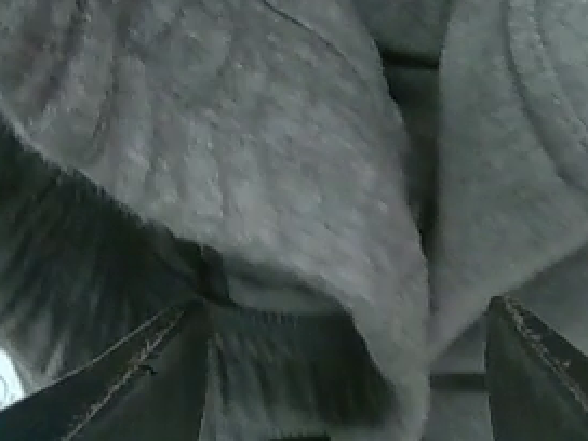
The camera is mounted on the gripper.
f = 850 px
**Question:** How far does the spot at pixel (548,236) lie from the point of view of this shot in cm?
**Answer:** 15.0 centimetres

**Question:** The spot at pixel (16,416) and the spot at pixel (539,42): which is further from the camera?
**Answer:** The spot at pixel (539,42)

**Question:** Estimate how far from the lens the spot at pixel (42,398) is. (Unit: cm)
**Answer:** 10.1 centimetres

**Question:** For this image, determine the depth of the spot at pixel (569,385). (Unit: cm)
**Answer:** 10.0 centimetres

